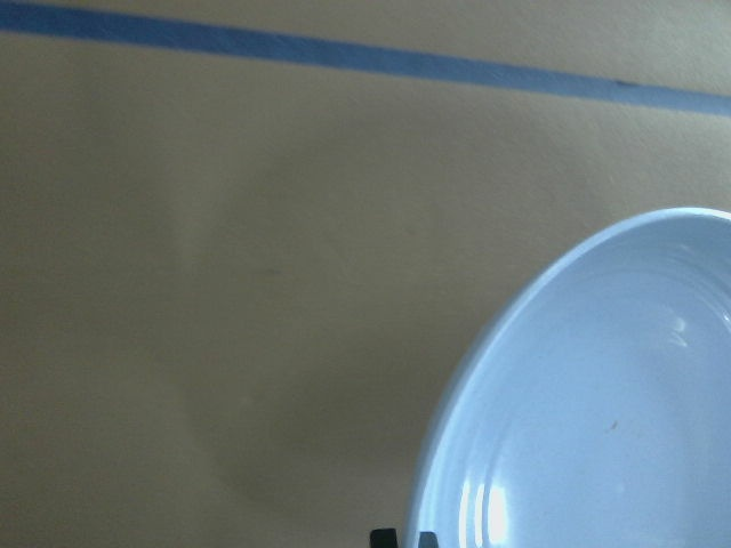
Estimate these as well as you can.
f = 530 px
What's the extra depth of point (701, 54) beyond point (167, 356), in m? No need to be exact. Estimated 0.07 m.
What's the extra depth of point (377, 279) beyond point (170, 135), in m? No need to be exact. Estimated 0.04 m.
what is distance of point (675, 346) to the camera
Measure in m. No need to be exact. It's about 0.20 m away.
What is the distance between the camera and point (436, 27), in m? No need to be exact. About 0.21 m from the camera.
What distance is point (75, 422) from the camera at, in m? No need to be exact. 0.19 m or so.
how far is it point (167, 356) to point (436, 27)
Measure in m. No need to be exact. ~0.17 m
